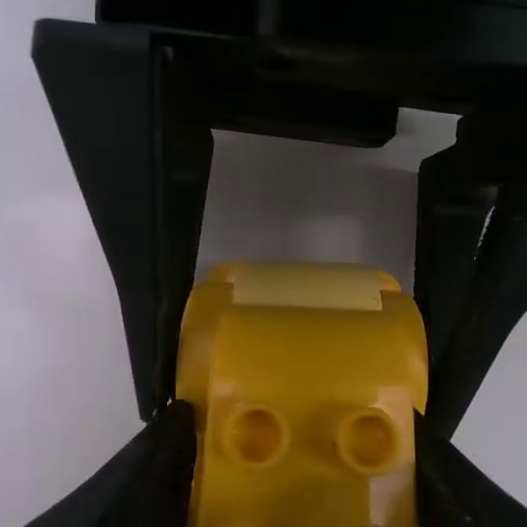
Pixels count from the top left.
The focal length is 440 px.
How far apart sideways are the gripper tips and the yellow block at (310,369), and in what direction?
0.4 cm right
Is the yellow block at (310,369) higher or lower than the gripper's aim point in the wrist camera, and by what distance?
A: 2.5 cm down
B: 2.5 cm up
B
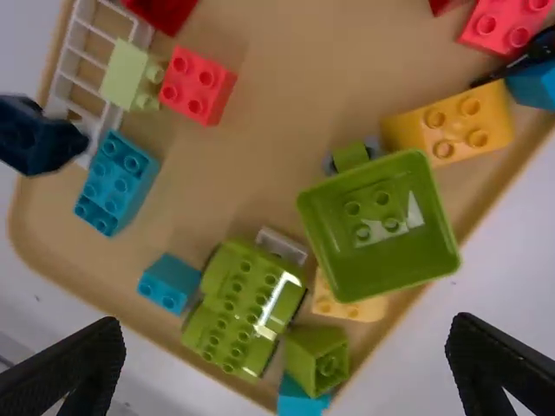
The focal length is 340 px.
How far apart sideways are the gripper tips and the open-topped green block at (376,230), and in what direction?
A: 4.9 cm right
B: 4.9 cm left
A
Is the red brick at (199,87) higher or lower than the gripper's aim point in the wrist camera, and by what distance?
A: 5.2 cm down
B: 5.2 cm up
B
